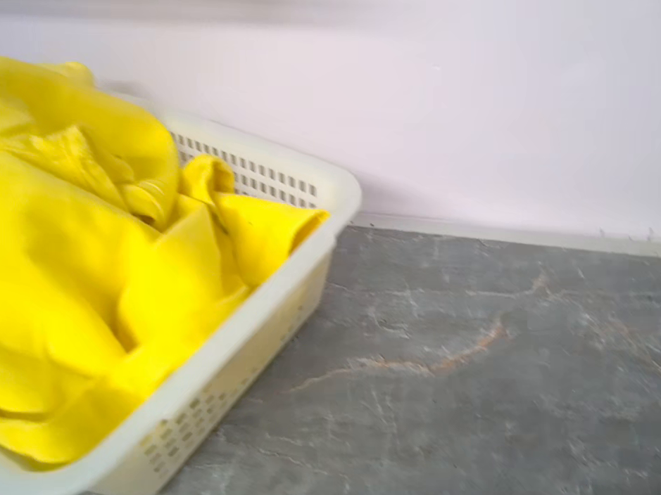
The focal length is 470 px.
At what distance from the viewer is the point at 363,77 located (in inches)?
16.80

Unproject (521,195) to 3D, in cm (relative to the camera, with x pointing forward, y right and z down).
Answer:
(45.1, 18.8, -4.7)

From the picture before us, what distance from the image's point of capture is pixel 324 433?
0.32m

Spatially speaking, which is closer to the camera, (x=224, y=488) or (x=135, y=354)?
(x=135, y=354)

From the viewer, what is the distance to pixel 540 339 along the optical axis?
0.36m

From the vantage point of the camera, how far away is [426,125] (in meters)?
0.44

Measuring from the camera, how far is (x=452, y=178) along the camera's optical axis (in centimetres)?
45.9

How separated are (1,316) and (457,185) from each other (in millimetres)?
368

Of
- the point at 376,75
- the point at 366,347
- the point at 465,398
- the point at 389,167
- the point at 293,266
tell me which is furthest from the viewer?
the point at 389,167

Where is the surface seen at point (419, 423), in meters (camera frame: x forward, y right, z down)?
(0.320, 0.064, 0.116)

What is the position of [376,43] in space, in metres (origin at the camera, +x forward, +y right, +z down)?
(0.408, 0.041, -0.155)

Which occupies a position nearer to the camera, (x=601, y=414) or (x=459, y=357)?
(x=601, y=414)

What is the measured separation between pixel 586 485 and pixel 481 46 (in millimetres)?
314

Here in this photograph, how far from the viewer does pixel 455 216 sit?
483mm

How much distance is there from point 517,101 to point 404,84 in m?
0.10

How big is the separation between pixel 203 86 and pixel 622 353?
0.43 meters

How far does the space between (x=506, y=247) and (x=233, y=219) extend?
253 mm

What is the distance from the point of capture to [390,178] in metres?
0.48

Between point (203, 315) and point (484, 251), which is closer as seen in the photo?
point (203, 315)

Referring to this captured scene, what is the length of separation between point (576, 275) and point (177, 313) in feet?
1.10

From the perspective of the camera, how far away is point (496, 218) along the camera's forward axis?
1.552ft

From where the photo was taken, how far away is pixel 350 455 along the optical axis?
309mm

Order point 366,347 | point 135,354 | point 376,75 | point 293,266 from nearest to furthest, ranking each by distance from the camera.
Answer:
point 135,354 → point 293,266 → point 366,347 → point 376,75
